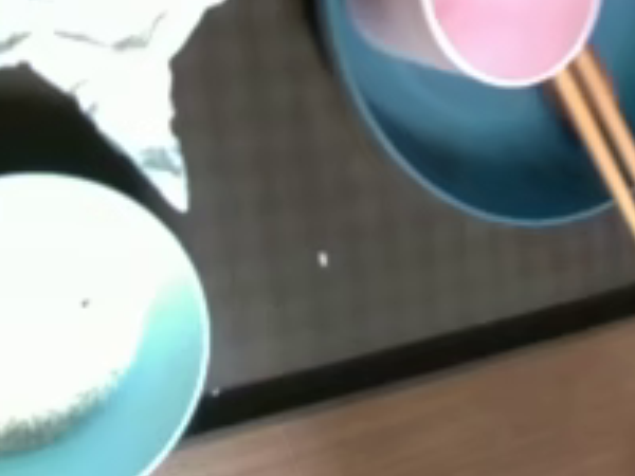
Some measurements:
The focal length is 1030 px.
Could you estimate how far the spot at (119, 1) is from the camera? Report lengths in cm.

36.9

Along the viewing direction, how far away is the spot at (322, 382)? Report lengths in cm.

44.3

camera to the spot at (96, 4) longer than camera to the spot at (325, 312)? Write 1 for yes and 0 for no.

0

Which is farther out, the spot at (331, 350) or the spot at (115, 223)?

spot at (331, 350)

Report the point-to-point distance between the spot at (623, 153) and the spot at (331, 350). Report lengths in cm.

14.9

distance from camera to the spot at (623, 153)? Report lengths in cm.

42.6

